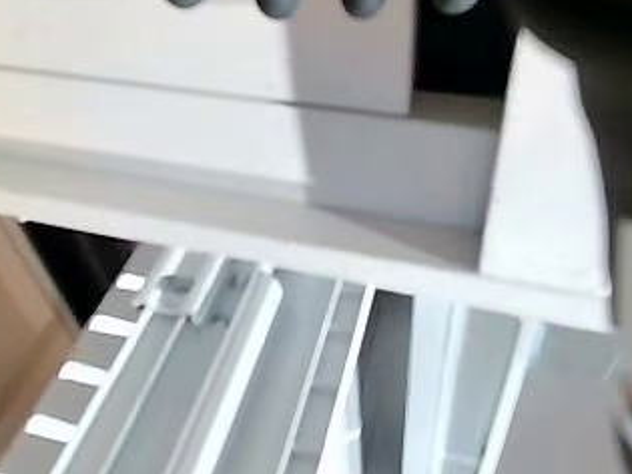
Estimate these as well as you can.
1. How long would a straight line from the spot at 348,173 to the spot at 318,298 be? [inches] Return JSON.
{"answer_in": 5.4}
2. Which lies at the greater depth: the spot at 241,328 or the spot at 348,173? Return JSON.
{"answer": "spot at 241,328"}
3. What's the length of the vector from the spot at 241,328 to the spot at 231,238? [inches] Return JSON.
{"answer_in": 4.0}
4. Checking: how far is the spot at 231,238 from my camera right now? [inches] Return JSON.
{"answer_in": 10.0}
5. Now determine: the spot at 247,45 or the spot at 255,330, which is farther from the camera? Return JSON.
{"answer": "spot at 255,330"}
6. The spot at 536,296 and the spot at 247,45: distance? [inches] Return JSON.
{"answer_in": 5.3}
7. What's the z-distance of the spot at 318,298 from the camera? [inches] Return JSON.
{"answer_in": 14.2}
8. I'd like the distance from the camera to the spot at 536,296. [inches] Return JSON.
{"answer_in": 8.7}
